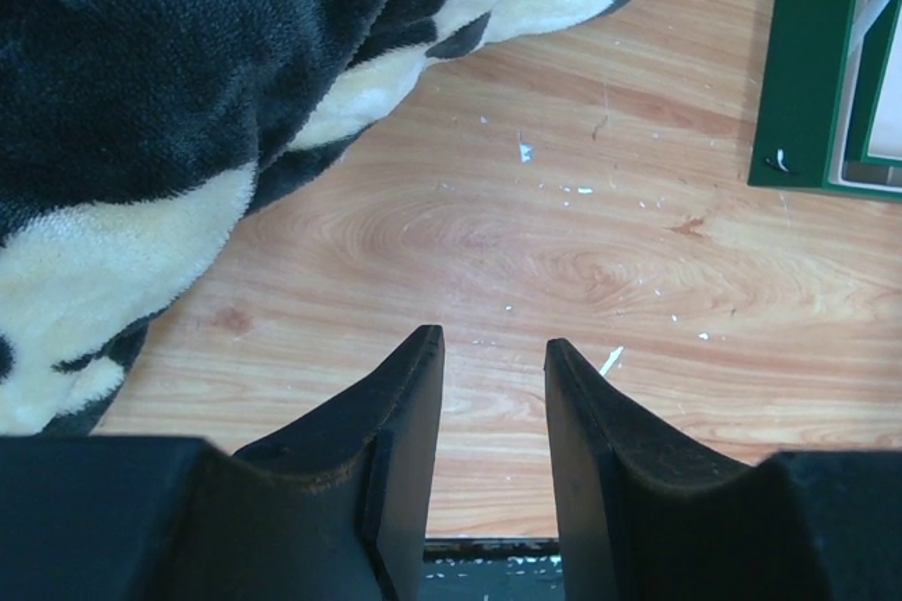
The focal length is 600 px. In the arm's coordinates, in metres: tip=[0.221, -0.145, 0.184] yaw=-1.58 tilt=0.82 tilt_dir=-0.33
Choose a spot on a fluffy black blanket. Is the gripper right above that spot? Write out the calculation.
Fluffy black blanket: at (147, 74)
Where the gripper would land: (390, 272)
Error right in the picture ≈ -0.073 m
Error up in the picture ≈ 0.059 m
Picture right, in the arm's axes = (cos(yaw), sin(yaw)) = (cos(-1.58), sin(-1.58)) = (-0.009, -1.000)
Picture up, in the arm's axes = (-sin(yaw), cos(yaw)) = (1.000, -0.009)
Move = error right × picture right + error up × picture up = -0.073 × (-0.009, -1.000) + 0.059 × (1.000, -0.009) = (0.060, 0.072) m
Goal = tip + move = (0.221, -0.145) + (0.060, 0.072) = (0.281, -0.073) m
Length of the move = √(0.060² + 0.072²) = 0.094 m
Lined up (within 0.02 m)? 0.094 ≥ 0.02, so no
